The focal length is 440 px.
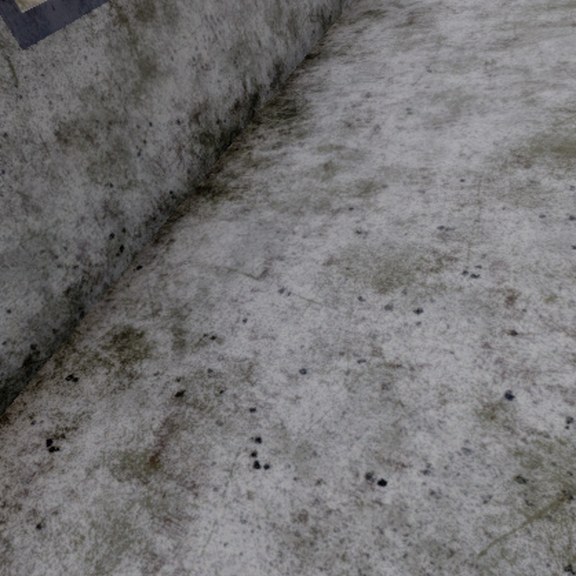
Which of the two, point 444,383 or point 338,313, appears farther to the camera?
point 338,313

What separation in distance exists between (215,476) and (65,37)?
143cm

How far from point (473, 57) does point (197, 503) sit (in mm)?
2484

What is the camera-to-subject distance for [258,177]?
2.03m

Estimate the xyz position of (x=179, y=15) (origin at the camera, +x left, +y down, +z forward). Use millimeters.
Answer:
(462, -1167, 1858)

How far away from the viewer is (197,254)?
175cm

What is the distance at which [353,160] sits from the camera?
1.94m

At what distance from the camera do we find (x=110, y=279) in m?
1.74

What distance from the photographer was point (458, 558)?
887mm

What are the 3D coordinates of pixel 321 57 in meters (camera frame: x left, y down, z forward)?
(-0.22, -1.52, 2.85)

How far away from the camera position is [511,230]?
1434mm

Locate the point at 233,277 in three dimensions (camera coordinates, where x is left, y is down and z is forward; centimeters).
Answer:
(20, -4, 161)

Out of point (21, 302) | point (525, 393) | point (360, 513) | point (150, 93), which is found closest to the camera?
point (360, 513)

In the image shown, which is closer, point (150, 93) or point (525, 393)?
point (525, 393)

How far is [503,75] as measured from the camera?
2.13 m

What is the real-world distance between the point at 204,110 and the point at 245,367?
1357 millimetres

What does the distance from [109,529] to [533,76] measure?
8.04 ft

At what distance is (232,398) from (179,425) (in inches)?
6.3

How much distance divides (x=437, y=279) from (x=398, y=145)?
823mm

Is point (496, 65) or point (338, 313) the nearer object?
point (338, 313)

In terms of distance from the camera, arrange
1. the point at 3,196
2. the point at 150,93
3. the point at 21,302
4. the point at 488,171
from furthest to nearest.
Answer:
1. the point at 150,93
2. the point at 488,171
3. the point at 21,302
4. the point at 3,196

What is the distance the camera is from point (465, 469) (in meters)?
0.99

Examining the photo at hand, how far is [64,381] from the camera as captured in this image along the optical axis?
1463 mm
